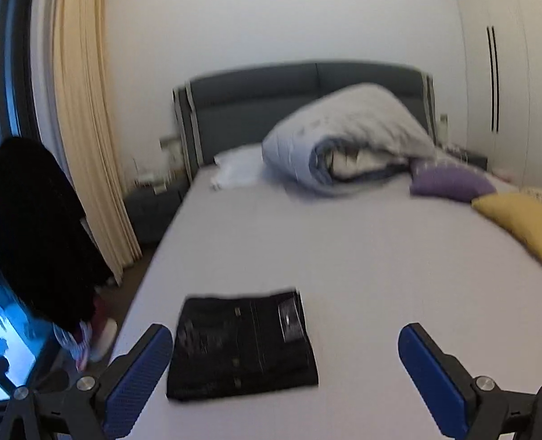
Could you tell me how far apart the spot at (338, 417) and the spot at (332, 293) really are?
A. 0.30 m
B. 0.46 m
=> A. 0.30 m
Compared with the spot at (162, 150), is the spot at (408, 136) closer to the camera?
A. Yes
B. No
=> A. Yes
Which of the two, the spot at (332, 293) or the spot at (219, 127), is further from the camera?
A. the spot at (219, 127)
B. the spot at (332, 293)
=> A. the spot at (219, 127)
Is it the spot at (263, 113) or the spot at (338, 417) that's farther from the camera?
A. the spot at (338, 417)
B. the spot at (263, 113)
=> B. the spot at (263, 113)
